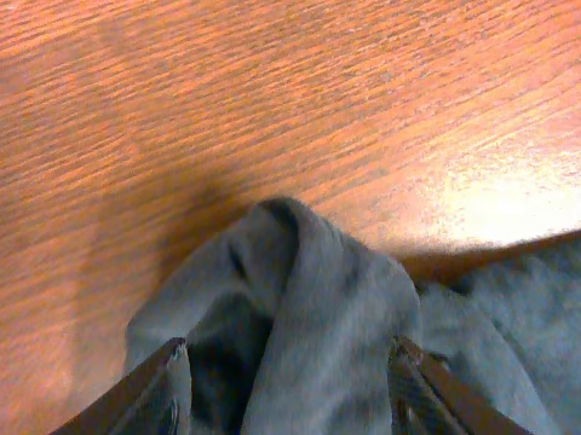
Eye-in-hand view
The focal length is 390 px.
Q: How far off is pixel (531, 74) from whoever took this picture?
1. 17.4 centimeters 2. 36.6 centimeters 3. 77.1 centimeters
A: 1
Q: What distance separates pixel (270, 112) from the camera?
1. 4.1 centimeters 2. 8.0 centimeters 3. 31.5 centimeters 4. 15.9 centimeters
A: 4
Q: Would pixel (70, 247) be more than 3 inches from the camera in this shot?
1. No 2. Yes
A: 2
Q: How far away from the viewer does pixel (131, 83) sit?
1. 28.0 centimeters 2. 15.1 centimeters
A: 2
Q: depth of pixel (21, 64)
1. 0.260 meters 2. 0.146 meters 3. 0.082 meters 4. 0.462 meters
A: 2
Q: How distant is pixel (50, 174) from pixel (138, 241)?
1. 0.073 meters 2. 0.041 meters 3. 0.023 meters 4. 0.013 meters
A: 2
